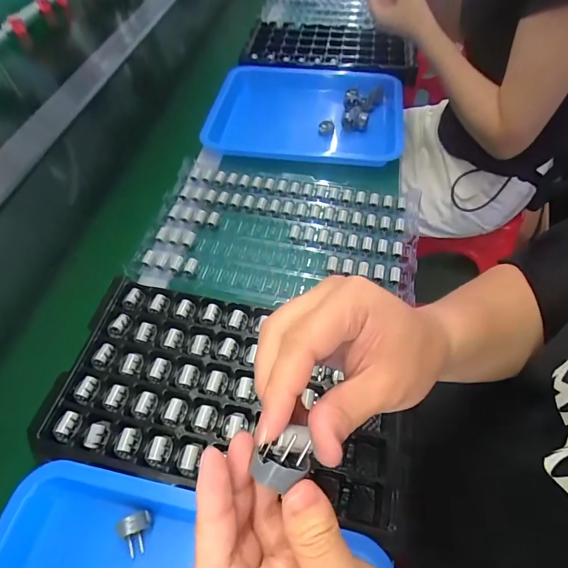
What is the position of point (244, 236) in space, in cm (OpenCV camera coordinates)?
(-5.5, -6.7, 51.2)

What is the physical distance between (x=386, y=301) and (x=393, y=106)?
67.3 centimetres

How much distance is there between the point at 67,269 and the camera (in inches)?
59.22

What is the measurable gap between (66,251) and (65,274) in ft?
0.303

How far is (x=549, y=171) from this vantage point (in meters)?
0.736

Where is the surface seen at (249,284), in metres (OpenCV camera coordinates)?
(-0.044, 0.001, 0.465)

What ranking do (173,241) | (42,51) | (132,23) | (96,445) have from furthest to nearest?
(132,23), (42,51), (173,241), (96,445)

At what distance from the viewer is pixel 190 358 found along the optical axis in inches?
15.74

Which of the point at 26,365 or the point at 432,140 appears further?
the point at 26,365

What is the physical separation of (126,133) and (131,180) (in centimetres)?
19.9

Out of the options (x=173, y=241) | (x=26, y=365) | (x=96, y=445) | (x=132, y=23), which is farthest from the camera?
(x=132, y=23)

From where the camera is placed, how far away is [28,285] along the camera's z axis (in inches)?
54.11

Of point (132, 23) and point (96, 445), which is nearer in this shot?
point (96, 445)

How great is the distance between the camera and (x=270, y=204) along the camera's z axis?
0.536 meters

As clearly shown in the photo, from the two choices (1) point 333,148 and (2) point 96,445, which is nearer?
(2) point 96,445

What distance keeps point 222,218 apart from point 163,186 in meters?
1.370

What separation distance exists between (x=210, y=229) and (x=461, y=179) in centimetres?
52.0

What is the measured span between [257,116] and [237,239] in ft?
1.576

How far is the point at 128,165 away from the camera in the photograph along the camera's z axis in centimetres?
166.2

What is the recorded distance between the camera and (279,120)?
0.858 m

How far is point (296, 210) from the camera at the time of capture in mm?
530

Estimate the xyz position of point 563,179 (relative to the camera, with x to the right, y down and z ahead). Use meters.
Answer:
(0.589, -0.221, 0.776)

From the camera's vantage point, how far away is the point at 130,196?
1.705 metres
